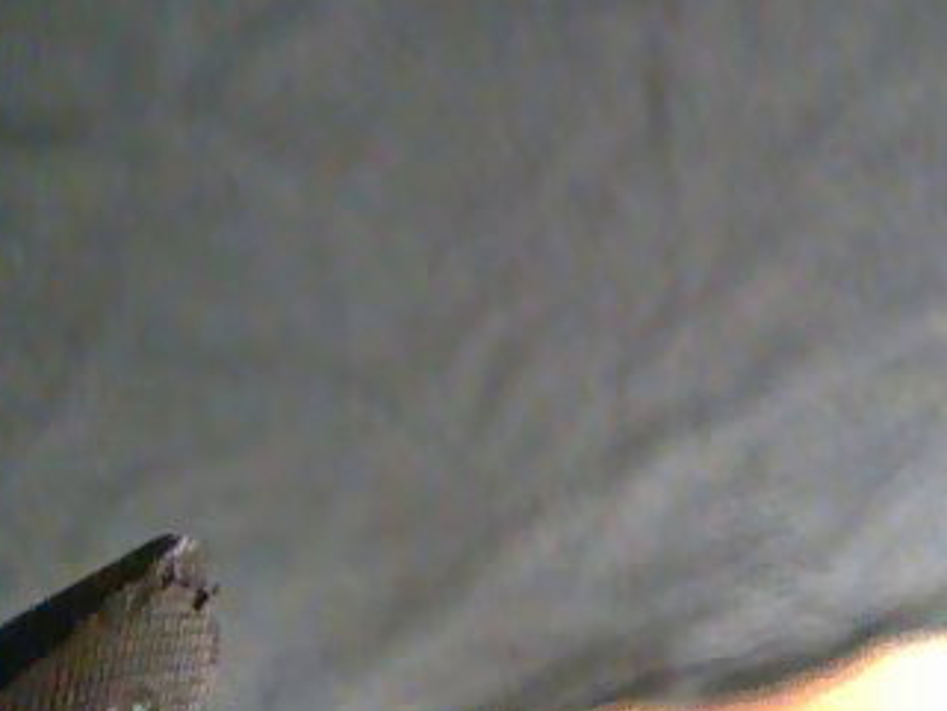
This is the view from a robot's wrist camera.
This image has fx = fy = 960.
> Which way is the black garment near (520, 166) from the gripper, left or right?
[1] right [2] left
2
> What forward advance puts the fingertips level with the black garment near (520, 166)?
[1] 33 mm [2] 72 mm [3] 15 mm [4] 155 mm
4
